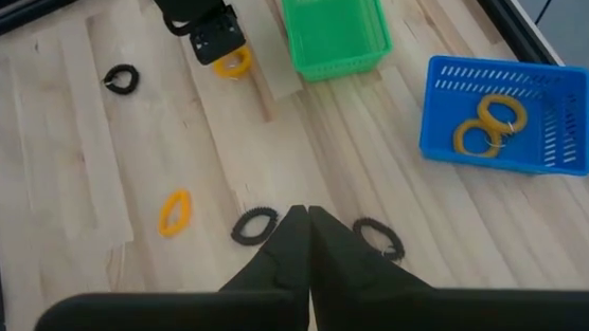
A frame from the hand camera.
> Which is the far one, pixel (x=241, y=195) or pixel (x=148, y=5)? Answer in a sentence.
Of the two, pixel (x=241, y=195) and pixel (x=148, y=5), the farther is pixel (x=148, y=5).
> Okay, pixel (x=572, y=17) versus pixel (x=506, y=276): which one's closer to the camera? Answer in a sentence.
The nearer to the camera, of pixel (x=572, y=17) and pixel (x=506, y=276), is pixel (x=506, y=276).
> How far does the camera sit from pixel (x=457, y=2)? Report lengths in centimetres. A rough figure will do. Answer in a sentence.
Pixel (x=457, y=2) sits 46 centimeters from the camera.
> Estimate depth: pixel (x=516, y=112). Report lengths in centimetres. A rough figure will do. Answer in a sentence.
Pixel (x=516, y=112) is at a depth of 41 centimeters.
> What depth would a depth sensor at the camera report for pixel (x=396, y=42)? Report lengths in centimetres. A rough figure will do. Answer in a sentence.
The distance from the camera to pixel (x=396, y=42) is 46 centimeters.
